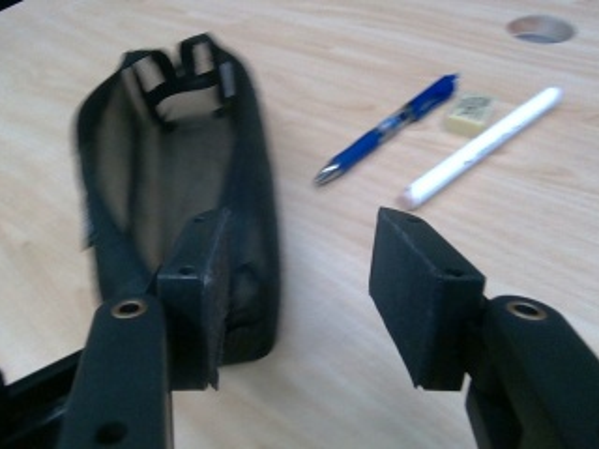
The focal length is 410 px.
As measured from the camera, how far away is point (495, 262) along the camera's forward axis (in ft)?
0.711

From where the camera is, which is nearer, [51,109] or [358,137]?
[358,137]

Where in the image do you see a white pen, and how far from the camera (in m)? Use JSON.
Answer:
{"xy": [483, 144], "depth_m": 0.259}

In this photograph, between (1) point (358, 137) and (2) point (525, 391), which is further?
(1) point (358, 137)

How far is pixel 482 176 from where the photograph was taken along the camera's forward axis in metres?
0.255

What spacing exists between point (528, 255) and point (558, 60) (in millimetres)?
196

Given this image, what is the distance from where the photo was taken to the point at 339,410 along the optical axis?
0.568ft

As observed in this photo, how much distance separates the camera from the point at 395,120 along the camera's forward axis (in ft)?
0.910

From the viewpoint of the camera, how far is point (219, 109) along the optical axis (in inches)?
11.72

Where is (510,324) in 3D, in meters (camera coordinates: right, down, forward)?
(0.033, 0.016, 0.068)

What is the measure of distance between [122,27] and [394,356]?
1.387 ft

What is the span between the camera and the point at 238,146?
205 mm

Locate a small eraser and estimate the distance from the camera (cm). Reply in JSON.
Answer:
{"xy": [467, 113], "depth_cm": 27.4}

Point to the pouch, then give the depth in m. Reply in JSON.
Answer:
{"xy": [175, 178], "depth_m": 0.263}

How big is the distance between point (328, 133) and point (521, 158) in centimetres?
12.1

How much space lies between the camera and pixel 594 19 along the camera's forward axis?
36.3cm

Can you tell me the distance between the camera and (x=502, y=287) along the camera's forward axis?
208mm

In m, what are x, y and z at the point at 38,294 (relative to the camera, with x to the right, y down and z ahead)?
(-0.145, 0.039, 0.213)

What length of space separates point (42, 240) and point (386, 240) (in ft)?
0.743

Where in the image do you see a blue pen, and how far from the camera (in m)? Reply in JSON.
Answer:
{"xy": [384, 128], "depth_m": 0.272}

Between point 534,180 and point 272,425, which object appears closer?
point 272,425
